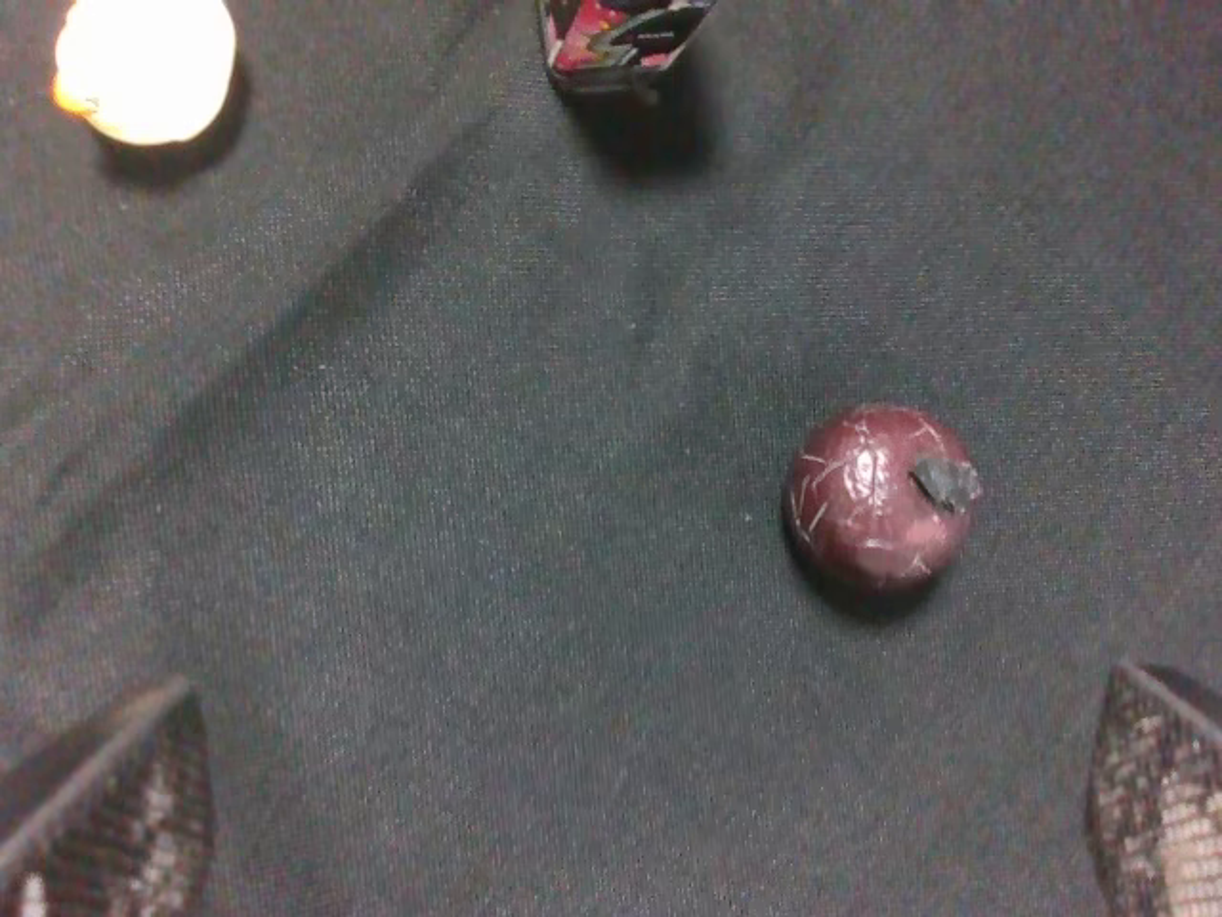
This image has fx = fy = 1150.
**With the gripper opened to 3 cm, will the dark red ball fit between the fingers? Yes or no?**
no

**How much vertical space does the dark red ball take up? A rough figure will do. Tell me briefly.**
I'd say 5 cm.

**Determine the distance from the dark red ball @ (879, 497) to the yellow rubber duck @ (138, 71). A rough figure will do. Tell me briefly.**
They're about 25 cm apart.

